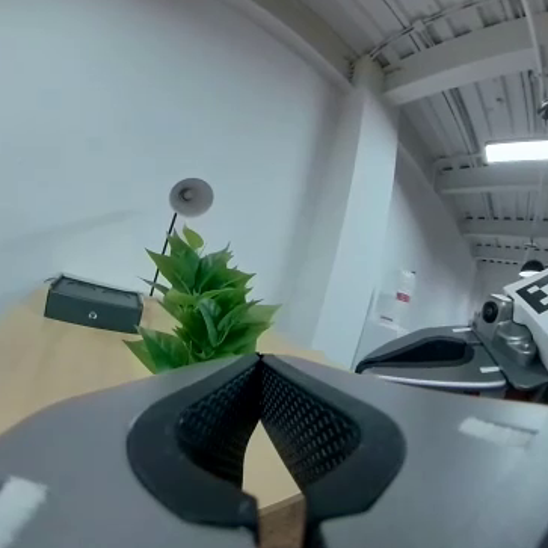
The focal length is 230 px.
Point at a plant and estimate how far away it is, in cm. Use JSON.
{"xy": [219, 325], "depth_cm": 27.6}
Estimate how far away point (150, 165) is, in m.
0.952
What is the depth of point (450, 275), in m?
3.096
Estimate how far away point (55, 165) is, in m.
0.737
